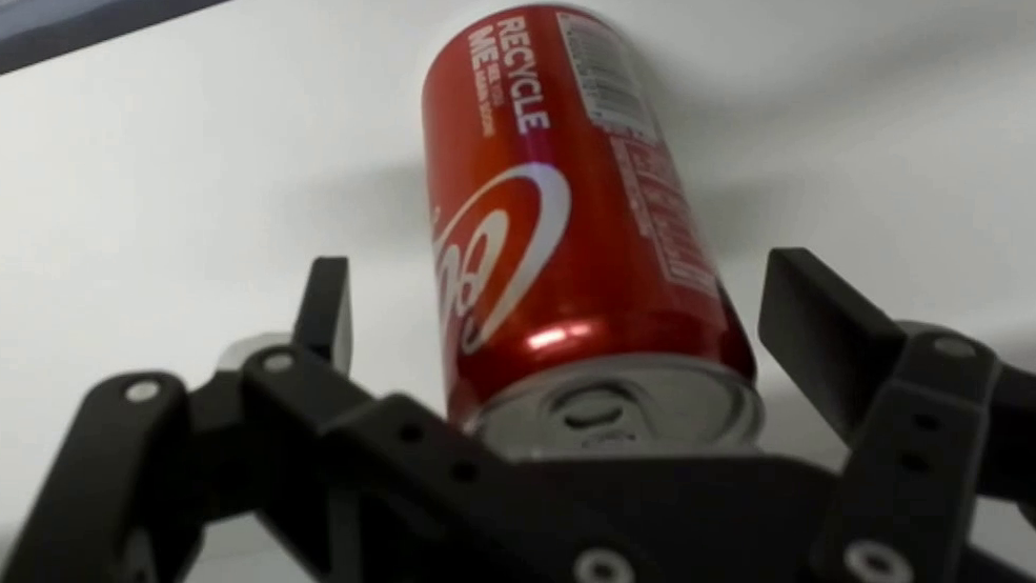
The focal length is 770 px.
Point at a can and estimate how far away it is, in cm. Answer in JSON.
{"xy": [598, 358], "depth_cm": 13.0}
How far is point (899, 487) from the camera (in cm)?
8.0
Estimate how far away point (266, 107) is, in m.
0.21
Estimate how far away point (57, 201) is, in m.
0.23
